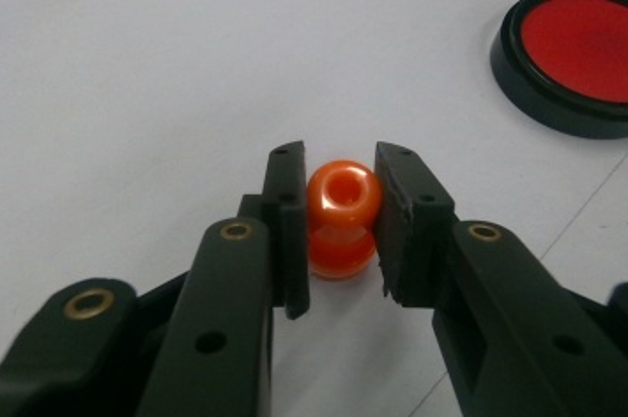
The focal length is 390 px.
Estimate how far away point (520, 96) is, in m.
0.140
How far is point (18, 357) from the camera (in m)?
0.050
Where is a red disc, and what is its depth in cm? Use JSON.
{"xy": [598, 46], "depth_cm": 14.1}
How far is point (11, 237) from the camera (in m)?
0.122
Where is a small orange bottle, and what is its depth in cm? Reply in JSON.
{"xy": [342, 184], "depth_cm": 10.2}
